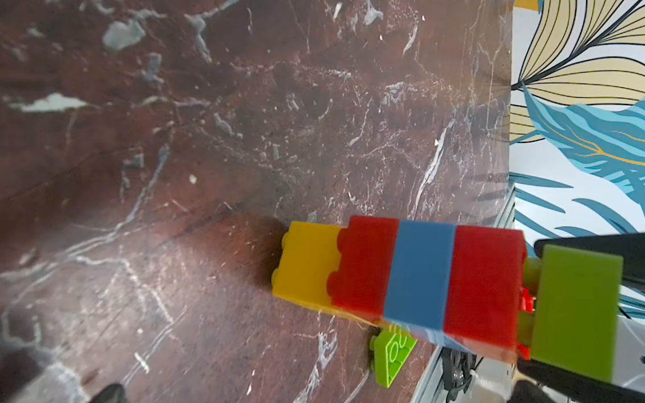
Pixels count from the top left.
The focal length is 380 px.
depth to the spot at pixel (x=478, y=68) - 0.438 m
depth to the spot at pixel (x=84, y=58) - 0.102 m
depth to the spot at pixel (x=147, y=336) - 0.129 m
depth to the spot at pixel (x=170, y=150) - 0.127 m
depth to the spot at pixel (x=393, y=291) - 0.131 m
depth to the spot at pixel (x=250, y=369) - 0.173 m
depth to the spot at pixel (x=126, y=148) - 0.115 m
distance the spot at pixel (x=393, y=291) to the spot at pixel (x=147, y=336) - 0.083 m
